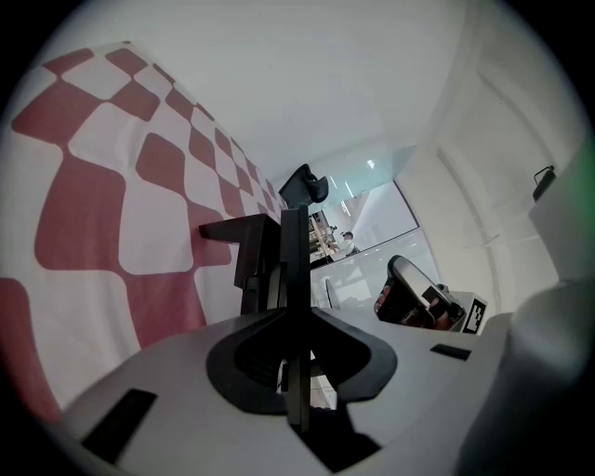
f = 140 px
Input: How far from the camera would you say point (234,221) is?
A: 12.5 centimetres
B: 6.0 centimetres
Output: A
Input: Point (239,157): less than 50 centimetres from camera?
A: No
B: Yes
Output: B
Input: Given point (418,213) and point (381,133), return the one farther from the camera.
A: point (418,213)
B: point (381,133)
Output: A
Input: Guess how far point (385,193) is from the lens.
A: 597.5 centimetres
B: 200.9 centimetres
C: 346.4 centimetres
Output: B
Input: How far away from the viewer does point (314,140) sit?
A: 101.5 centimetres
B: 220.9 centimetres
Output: A
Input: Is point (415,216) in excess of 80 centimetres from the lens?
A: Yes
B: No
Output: A
